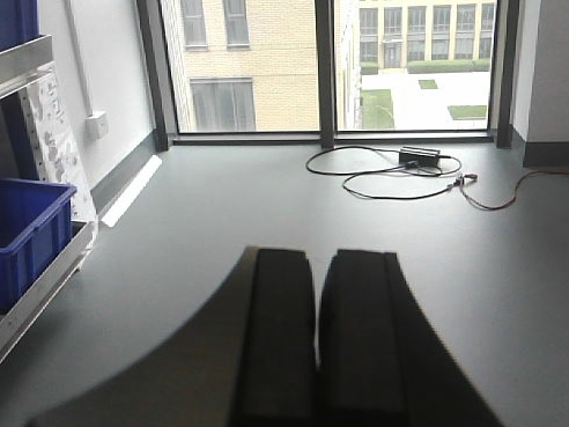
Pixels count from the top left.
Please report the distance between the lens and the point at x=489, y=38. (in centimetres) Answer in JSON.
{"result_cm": 242.3}
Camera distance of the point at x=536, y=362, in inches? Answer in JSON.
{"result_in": 53.2}
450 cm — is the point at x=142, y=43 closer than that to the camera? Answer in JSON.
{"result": true}
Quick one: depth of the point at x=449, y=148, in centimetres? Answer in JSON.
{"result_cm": 254.6}
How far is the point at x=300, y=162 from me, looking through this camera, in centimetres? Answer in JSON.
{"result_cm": 251.8}
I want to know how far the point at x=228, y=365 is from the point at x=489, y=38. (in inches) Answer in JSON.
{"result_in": 103.6}
